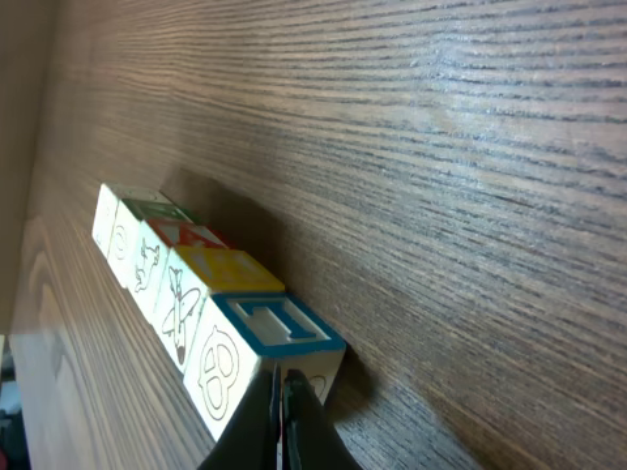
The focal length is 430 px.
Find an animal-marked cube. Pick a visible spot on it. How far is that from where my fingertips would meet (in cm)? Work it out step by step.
Where the fingertips would meet: at (279, 390), depth ≈ 9.5 cm
Animal-marked cube: at (263, 330), depth ≈ 10.8 cm
Ahead = object depth − fingertip depth = 10.8 − 9.5 = 1.3 cm
Right of the fingertips ≈ -0.4 cm
Down from the fingertips ≈ -1.0 cm
Total distance = √(ahead² + right² + down²) = √(1.3² + (-0.4)² + (-1.0)²) = 1.7 cm
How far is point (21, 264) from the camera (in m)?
0.609
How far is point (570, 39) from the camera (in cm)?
7.9
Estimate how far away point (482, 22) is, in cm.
9.3
